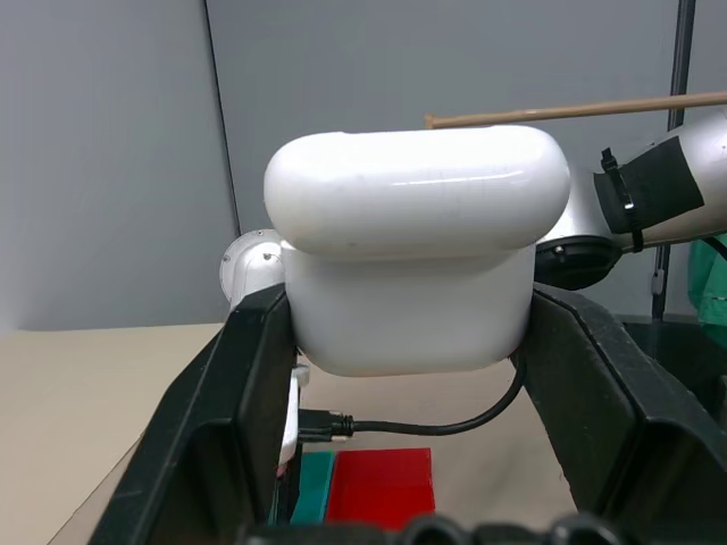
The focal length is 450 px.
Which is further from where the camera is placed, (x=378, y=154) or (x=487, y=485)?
(x=487, y=485)

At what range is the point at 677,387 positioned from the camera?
6.1 centimetres

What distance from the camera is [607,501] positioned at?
0.213 ft

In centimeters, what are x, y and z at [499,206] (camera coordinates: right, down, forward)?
(2.1, -1.1, 6.9)

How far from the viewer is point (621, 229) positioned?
267 mm

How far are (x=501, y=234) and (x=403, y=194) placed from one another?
17 mm

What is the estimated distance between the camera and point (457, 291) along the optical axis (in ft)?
0.27

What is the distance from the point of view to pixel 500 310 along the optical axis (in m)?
0.09

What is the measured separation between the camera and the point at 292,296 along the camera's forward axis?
0.09m

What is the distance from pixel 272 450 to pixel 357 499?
273 mm

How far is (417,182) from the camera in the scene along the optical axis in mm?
69

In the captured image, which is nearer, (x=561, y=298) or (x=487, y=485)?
(x=561, y=298)

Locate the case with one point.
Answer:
[415, 260]

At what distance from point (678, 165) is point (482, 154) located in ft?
0.82

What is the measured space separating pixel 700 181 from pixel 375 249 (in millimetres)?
261

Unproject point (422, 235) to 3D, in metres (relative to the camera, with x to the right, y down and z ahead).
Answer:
(0.009, -0.006, 0.072)

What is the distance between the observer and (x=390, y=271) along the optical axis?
0.270ft
